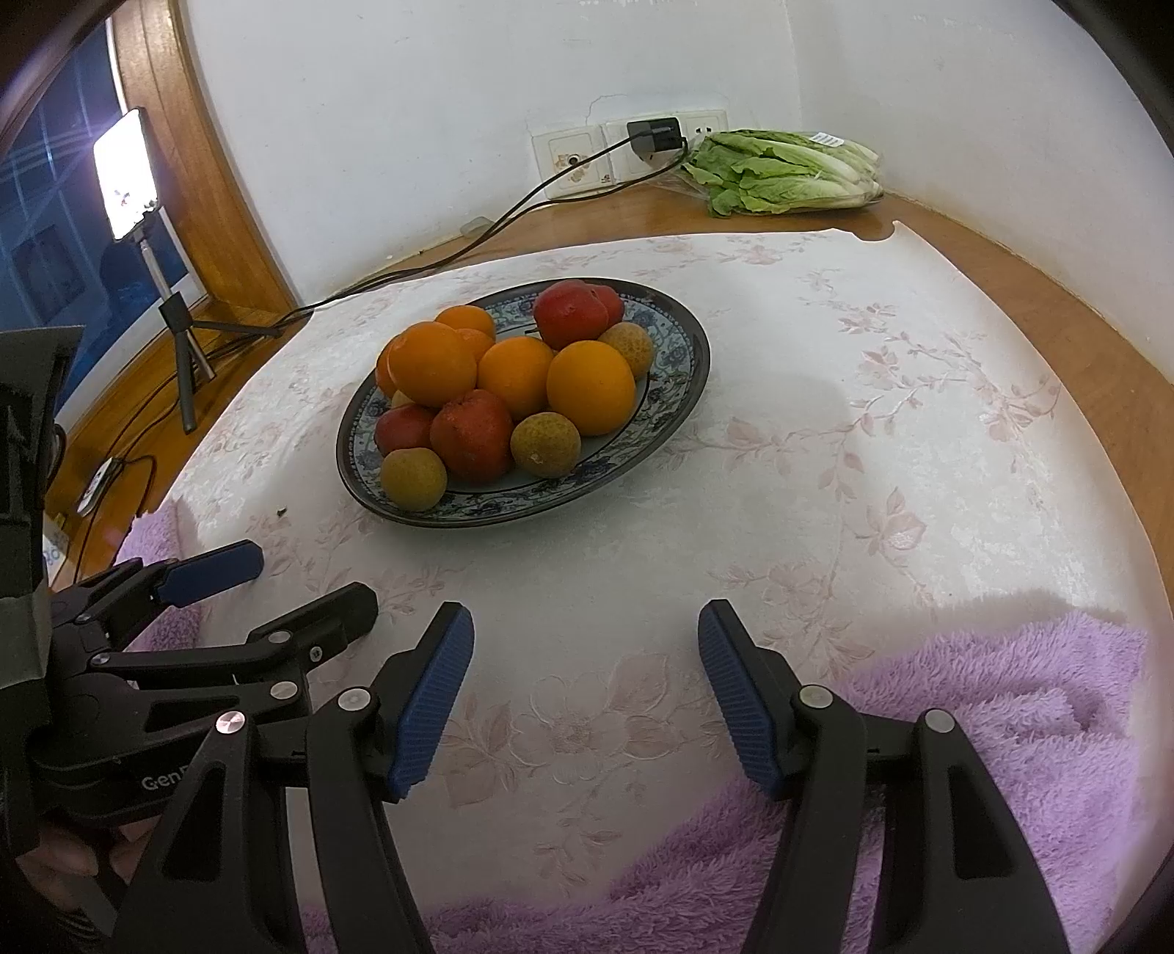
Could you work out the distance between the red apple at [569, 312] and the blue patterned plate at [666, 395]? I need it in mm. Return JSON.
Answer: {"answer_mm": 53}
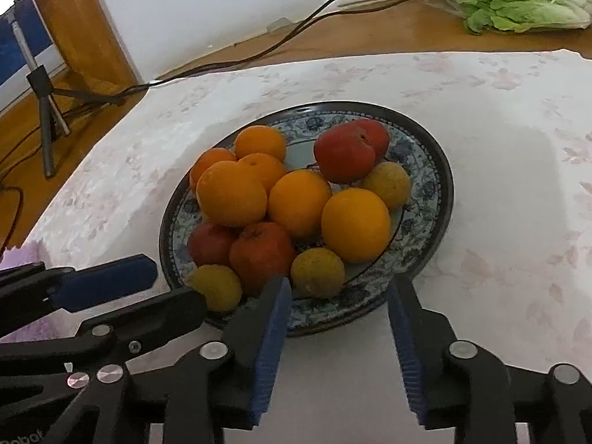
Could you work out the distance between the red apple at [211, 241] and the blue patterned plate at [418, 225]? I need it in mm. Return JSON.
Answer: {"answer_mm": 105}
